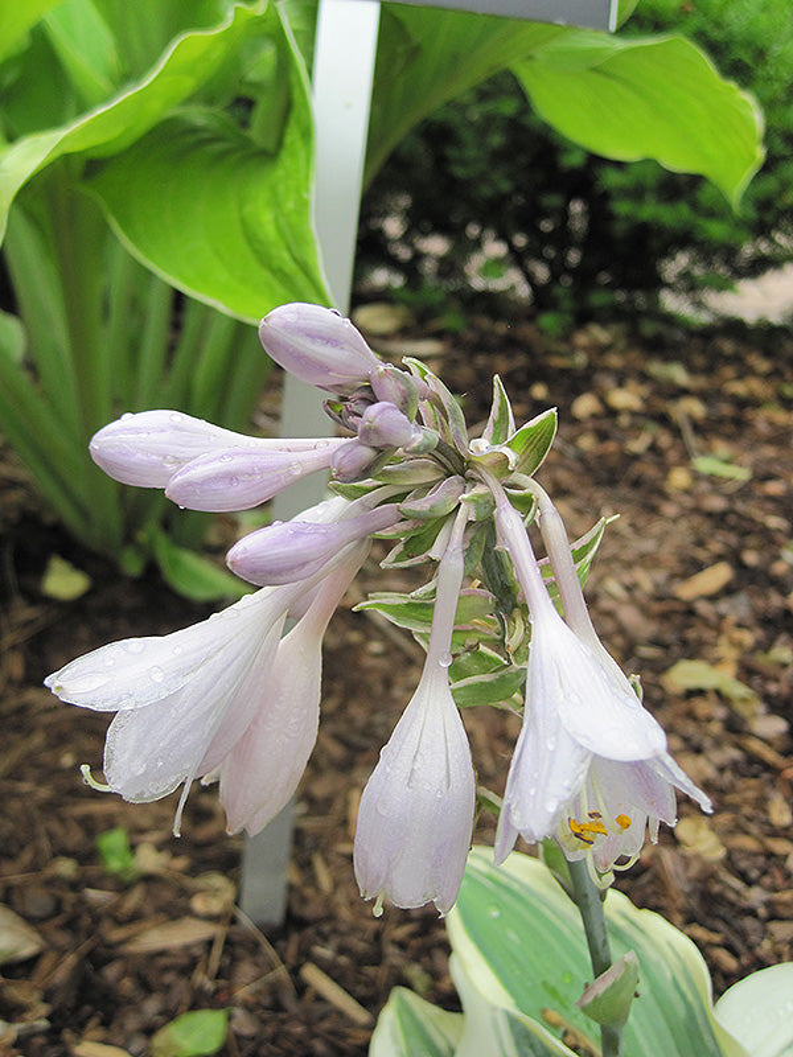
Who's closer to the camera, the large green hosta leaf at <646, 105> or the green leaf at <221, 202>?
The green leaf

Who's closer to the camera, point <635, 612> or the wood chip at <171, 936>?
The wood chip at <171, 936>

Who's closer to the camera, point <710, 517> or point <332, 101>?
Point <332, 101>

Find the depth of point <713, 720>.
Around 77.4 cm

